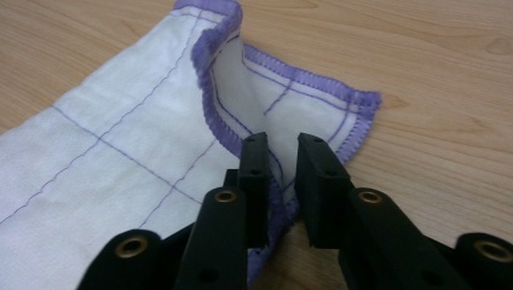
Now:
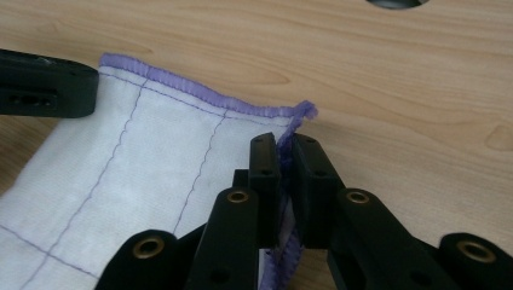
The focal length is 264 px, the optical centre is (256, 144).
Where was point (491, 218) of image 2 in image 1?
[489, 98]
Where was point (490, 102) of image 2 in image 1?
[493, 22]
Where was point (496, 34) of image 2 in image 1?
out of view
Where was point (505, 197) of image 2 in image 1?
[501, 85]
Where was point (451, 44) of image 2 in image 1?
out of view
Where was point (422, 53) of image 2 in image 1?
out of view
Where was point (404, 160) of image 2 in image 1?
[416, 60]
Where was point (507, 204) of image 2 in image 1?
[502, 89]
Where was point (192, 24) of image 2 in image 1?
out of view
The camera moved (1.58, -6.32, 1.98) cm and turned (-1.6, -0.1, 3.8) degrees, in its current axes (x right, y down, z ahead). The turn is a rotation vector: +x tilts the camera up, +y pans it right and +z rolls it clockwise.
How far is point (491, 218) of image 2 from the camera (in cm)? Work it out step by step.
Match in image 1: (489, 98)
Lens distortion: small
Without the rotation = (489, 98) rotated by (1.6, 0.1, -3.8) degrees = (487, 75)
Parallax in y = 75 - 218 = -143 px
Pixels from centre = 75 - 144 = -69 px
Depth = (focal length × move down - pixels from centre × move ahead) / parallax = (264 × (-6.32) - (-69) × 1.98) / (-143) = (-1668.48 - (-136.62)) / (-143) = -1531.86 / (-143) = 10.7 cm
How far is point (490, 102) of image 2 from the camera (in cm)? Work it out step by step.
Match in image 1: (493, 22)
Lens distortion: small
Without the rotation = (493, 22) rotated by (1.6, 0.1, -3.8) degrees = (488, -3)
Parallax in y = -3 - 102 = -105 px
Pixels from centre = -3 - 144 = -147 px
Depth = (focal length × move down - pixels from centre × move ahead) / parallax = (264 × (-6.32) - (-147) × 1.98) / (-105) = (-1668.48 - (-291.06)) / (-105) = -1377.42 / (-105) = 13.1 cm
